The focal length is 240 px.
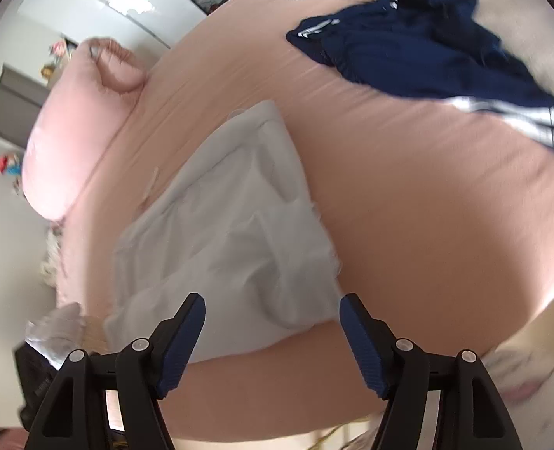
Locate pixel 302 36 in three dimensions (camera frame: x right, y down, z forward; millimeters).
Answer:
(39, -295, 292)

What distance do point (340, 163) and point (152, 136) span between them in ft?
1.547

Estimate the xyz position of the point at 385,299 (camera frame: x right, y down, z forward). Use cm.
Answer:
(7.9, 5.4, 15.7)

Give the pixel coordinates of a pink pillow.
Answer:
(77, 127)

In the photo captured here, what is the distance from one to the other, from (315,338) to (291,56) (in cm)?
37.4

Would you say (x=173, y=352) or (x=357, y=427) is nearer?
(x=173, y=352)

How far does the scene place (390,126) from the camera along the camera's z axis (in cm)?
19.3

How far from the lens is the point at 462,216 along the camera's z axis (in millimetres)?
142

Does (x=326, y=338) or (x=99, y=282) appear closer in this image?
(x=326, y=338)

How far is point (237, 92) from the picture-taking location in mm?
346

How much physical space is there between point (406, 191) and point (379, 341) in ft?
0.440

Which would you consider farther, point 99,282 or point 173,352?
point 99,282

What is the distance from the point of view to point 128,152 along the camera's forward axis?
0.563 m

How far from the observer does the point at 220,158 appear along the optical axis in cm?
28.4

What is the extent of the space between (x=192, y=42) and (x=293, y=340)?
3.204ft

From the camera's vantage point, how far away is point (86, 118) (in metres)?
0.618

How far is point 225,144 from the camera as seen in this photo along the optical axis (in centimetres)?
27.7

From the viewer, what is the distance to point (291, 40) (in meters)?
0.310
